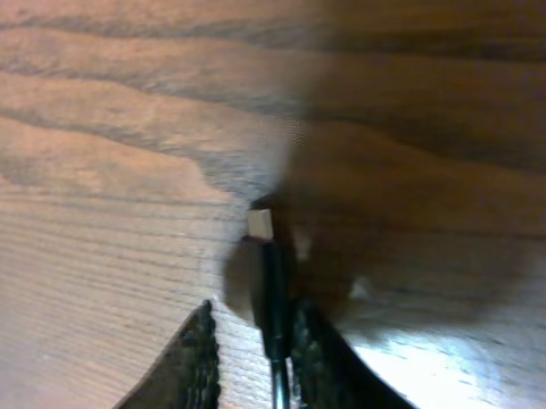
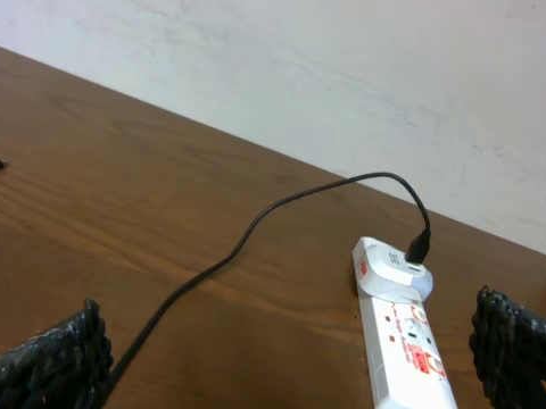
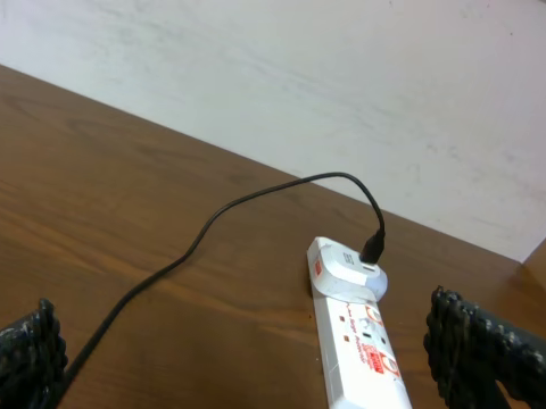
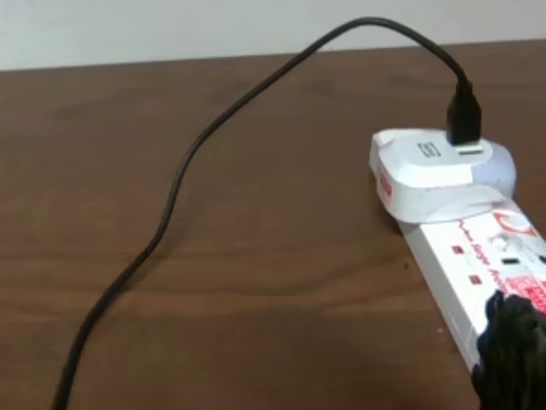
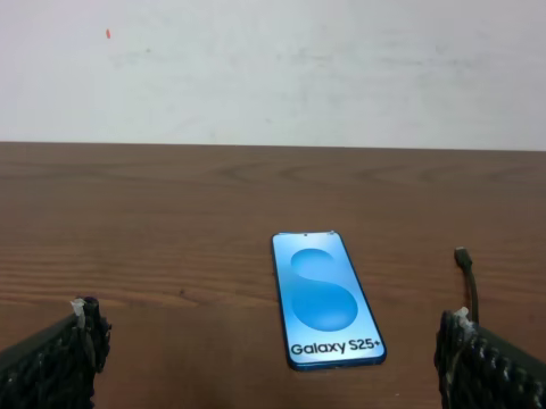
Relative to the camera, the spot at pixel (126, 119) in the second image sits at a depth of 0.54 metres.
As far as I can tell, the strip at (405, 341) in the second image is 0.31 metres from the camera.
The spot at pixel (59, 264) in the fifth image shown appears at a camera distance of 0.35 metres.
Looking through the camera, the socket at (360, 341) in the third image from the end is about 0.32 metres away.
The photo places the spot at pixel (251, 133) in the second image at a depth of 0.61 metres.
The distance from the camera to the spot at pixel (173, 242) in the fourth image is 0.37 metres.
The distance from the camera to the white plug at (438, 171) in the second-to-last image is 0.33 metres.
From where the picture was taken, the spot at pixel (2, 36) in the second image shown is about 0.58 metres away.
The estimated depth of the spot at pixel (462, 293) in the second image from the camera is 0.45 metres.
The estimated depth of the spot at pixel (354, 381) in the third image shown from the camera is 0.29 metres.
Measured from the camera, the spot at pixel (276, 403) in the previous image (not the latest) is 0.28 metres away.
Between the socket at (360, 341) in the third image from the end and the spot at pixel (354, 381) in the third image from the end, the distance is 0.04 metres.
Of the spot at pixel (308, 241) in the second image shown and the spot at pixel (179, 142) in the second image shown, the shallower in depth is the spot at pixel (308, 241) in the second image shown.
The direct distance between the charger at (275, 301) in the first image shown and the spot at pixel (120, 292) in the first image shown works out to 0.06 metres.
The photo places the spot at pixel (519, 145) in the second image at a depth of 0.56 metres.
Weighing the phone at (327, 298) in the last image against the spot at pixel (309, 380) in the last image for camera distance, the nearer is the spot at pixel (309, 380) in the last image.
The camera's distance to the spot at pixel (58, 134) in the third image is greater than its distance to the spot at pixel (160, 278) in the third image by 0.12 metres.
